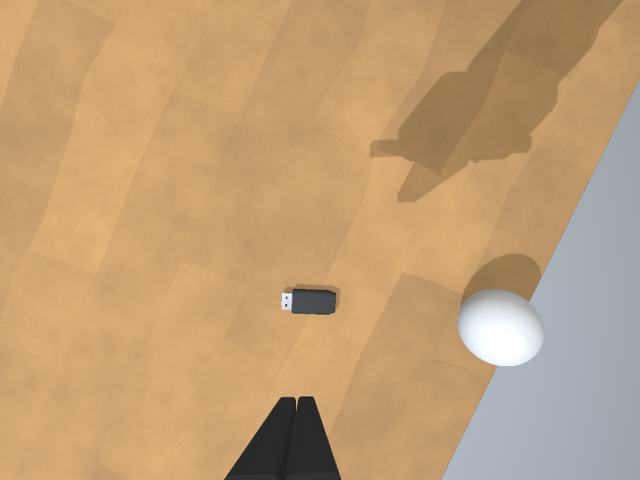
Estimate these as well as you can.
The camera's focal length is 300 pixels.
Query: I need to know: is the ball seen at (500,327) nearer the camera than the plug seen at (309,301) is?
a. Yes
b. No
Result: a
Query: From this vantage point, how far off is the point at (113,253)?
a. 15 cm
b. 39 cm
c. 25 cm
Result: c
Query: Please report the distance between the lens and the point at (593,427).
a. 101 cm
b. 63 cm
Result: a
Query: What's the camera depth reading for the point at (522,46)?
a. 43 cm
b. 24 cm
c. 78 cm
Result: b
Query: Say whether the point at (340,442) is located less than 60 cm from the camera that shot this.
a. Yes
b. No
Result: a
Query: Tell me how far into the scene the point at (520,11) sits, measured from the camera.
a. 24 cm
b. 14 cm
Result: a
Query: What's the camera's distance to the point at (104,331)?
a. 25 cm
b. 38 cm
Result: a
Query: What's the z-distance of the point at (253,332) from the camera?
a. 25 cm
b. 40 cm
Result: a
